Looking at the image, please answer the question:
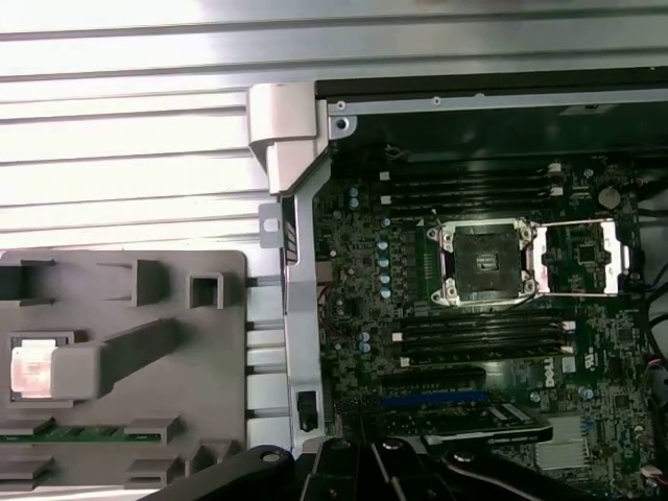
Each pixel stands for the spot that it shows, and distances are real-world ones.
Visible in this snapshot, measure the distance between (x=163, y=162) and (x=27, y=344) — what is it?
19.6 cm

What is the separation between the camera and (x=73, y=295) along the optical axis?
0.37m

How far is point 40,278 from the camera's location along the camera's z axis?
368 mm

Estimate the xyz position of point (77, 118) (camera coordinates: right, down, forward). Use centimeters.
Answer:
(-23.5, -12.6, 37.8)

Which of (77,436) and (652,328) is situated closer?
(77,436)

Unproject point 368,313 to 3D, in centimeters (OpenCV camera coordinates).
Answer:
(3.2, 5.1, 35.9)

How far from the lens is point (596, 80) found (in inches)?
8.52

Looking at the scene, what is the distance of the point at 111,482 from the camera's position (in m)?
0.36

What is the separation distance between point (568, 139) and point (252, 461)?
1.091 ft

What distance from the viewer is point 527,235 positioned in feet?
1.18

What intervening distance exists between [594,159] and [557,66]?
0.10m

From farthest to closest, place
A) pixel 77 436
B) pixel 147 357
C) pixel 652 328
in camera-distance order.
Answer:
1. pixel 652 328
2. pixel 77 436
3. pixel 147 357

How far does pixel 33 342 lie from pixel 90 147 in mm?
179

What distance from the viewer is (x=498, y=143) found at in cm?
31.5

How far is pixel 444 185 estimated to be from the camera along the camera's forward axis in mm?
363

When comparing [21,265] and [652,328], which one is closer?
[21,265]

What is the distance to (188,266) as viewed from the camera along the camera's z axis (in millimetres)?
371

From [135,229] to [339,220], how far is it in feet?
0.61

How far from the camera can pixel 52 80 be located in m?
0.38

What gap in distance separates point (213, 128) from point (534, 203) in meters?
0.30

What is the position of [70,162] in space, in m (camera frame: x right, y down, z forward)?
(-0.240, -0.085, 0.377)

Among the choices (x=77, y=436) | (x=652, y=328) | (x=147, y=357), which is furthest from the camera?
(x=652, y=328)

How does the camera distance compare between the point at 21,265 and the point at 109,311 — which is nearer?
the point at 21,265
